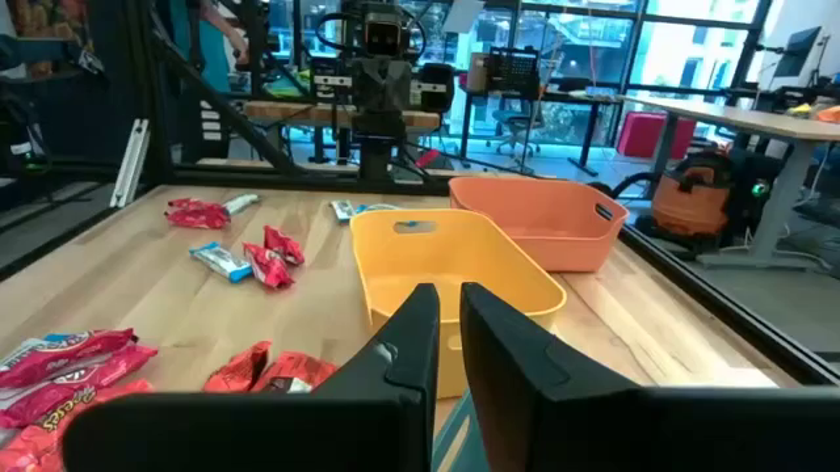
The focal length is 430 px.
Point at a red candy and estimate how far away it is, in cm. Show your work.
Position in the image: (193, 214)
Edges: (174, 210), (229, 218)
Size in the image = sqrt((229 - 174)**2 + (218 - 210)**2) = 56 px
Physical size ~ 7.5 cm
Depth = focal length * physical size / size in the image = 430 * 7.5 / 56 = 57.6 cm
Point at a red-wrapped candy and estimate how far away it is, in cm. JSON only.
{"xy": [278, 241], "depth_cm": 49.0}
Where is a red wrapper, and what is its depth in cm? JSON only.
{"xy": [234, 378], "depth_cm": 28.8}
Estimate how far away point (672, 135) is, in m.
3.086
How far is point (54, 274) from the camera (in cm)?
41.2
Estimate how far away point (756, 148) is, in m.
2.573
